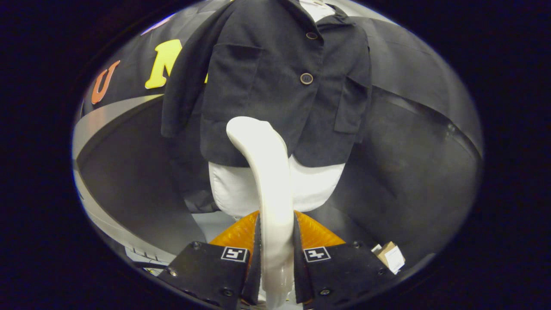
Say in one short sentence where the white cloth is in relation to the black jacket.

The white cloth is under the black jacket, showing below its hem.

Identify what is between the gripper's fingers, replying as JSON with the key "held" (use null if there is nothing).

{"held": "white curved object"}

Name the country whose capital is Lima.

Peru

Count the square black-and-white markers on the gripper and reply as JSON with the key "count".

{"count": 2}

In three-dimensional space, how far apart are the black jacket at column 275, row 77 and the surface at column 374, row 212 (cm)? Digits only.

64.5

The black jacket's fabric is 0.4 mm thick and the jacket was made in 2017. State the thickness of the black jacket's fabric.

0.4 mm

